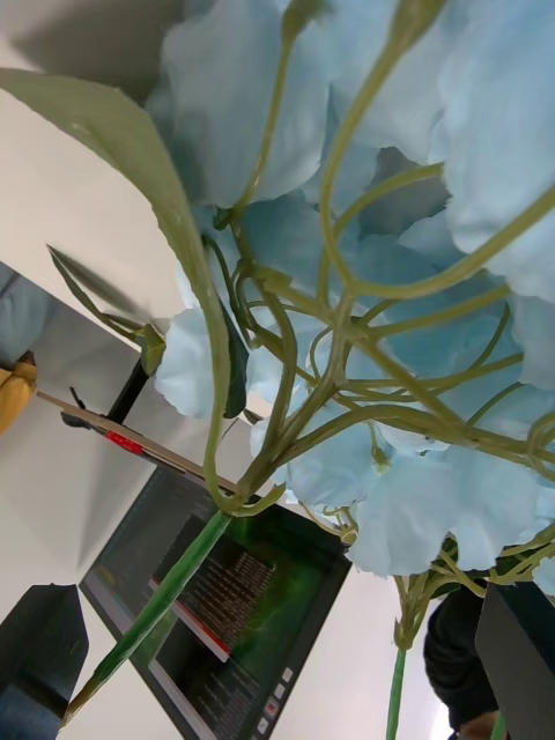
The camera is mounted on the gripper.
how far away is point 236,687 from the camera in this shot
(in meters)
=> 1.152 m.
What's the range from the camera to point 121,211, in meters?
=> The camera is 0.176 m from point 121,211.
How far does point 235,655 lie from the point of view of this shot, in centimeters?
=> Around 120.8 cm.
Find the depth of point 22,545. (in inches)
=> The camera is 68.8 in from point 22,545.
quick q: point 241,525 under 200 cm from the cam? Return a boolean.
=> true
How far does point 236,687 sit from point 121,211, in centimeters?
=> Roughly 130.9 cm.
